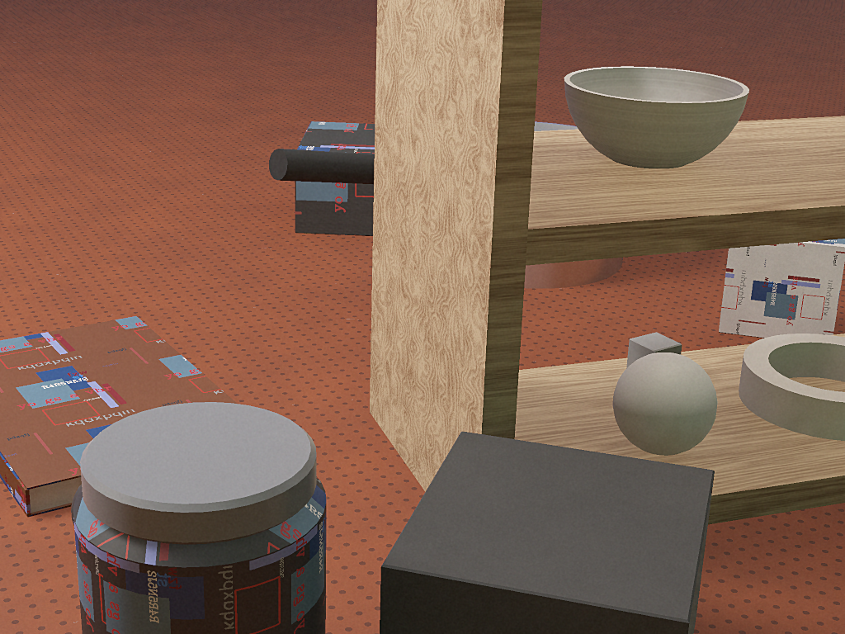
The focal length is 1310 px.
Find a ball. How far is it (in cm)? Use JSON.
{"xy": [664, 404], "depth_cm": 69.4}
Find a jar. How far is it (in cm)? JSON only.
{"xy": [201, 524], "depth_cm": 41.8}
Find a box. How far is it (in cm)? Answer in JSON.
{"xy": [782, 289], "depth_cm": 92.5}
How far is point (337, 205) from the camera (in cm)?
112.7
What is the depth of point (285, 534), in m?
0.43
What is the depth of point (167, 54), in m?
1.92
